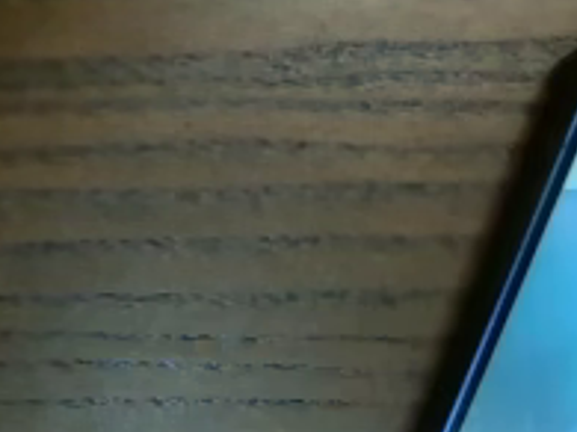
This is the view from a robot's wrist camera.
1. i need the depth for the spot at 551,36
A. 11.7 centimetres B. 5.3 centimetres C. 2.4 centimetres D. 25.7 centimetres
A
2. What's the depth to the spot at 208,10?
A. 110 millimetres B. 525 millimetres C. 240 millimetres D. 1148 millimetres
A
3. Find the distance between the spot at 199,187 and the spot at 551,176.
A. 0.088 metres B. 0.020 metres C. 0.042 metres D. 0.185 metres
C
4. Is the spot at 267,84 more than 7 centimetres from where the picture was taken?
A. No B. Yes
B
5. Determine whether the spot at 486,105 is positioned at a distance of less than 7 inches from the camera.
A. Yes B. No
A
